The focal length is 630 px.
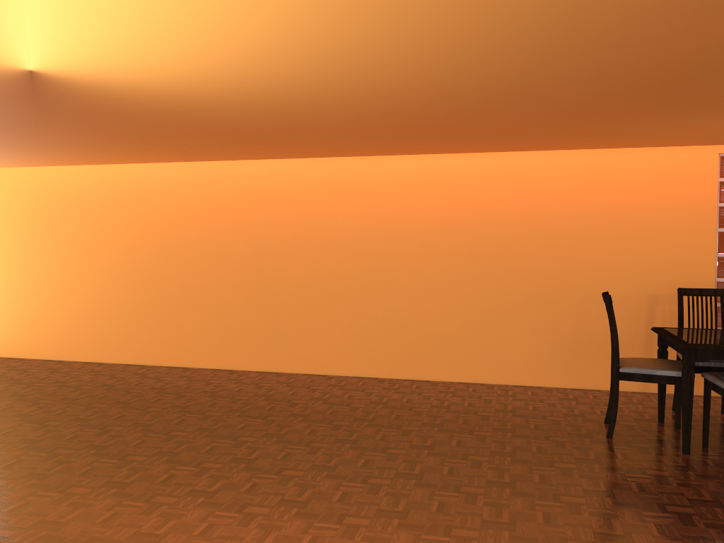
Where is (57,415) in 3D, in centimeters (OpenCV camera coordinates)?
(-191, 90, 394)

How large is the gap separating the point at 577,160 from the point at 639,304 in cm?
114

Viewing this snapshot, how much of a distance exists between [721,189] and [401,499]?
10.9ft

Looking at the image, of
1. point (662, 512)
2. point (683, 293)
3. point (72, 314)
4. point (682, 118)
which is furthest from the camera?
point (72, 314)

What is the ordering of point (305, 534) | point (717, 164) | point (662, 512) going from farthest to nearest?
point (717, 164) → point (662, 512) → point (305, 534)

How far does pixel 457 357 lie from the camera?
16.0ft

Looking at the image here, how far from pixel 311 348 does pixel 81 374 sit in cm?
190

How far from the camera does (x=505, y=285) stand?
477 cm

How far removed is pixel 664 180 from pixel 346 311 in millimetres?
2564

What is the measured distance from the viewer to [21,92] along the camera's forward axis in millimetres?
2618

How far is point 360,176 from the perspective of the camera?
500cm

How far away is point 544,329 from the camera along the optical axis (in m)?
4.72

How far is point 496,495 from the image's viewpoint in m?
2.70

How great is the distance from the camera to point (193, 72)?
231 cm

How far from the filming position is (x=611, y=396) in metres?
3.75

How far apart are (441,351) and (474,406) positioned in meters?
0.81

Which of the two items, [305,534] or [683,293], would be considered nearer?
[305,534]

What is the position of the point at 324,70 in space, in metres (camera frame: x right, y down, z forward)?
(-0.13, -0.73, 2.28)

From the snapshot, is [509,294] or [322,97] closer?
[322,97]

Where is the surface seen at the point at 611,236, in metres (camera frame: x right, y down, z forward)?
(1.82, -0.26, 4.58)

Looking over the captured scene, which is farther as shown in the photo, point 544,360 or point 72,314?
point 72,314

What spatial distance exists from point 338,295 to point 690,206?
8.81 feet

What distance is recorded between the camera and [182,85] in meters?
2.49
